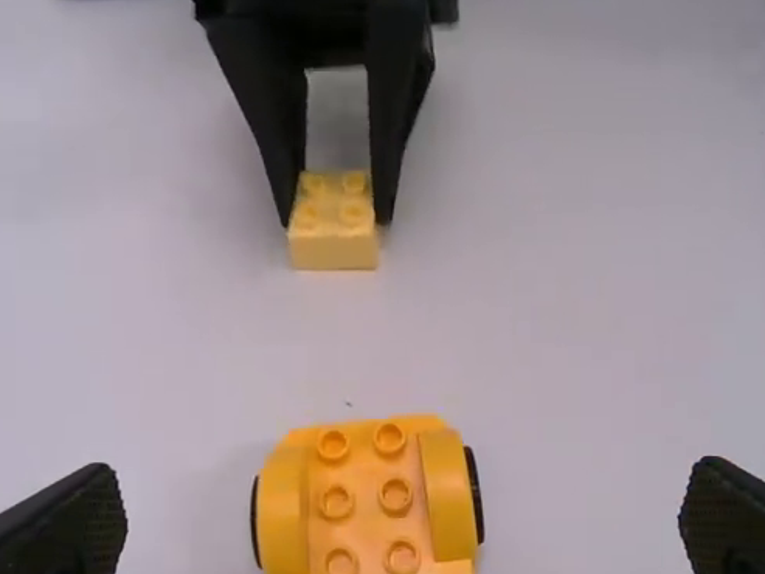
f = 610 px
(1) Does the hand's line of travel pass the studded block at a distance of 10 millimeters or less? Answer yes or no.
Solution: no
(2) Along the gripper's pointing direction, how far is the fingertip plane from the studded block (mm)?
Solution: 143 millimeters
